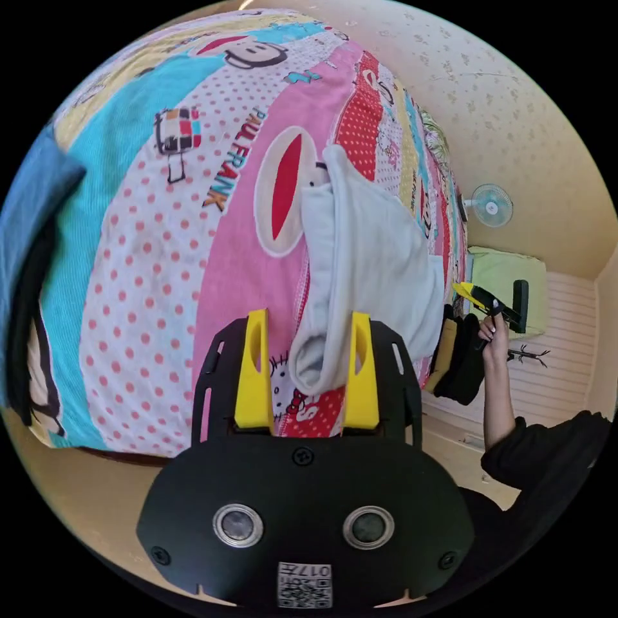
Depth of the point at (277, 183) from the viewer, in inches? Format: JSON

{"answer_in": 6.4}

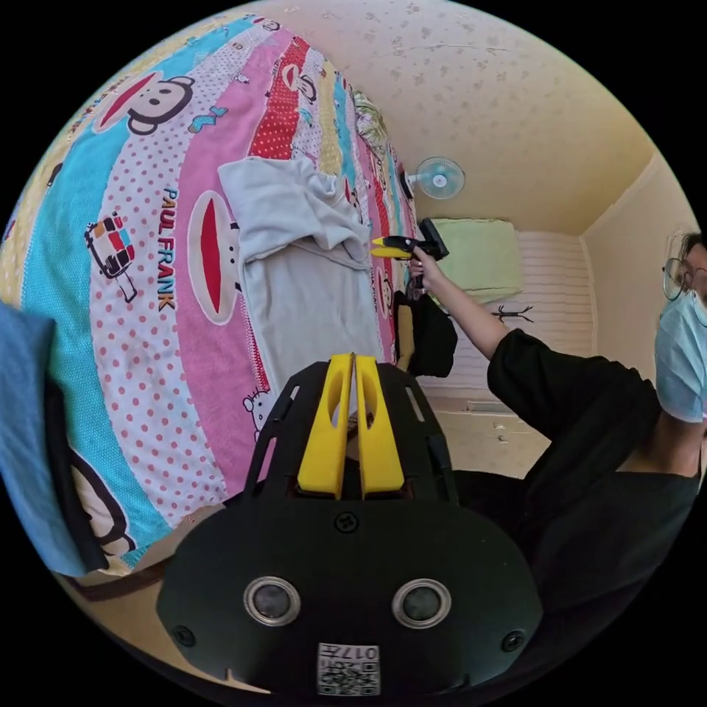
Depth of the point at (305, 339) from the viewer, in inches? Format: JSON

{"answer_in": 14.7}

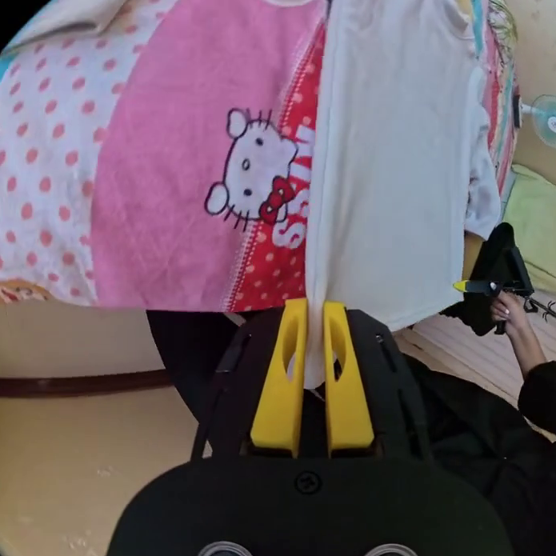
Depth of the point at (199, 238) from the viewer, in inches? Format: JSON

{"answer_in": 6.2}

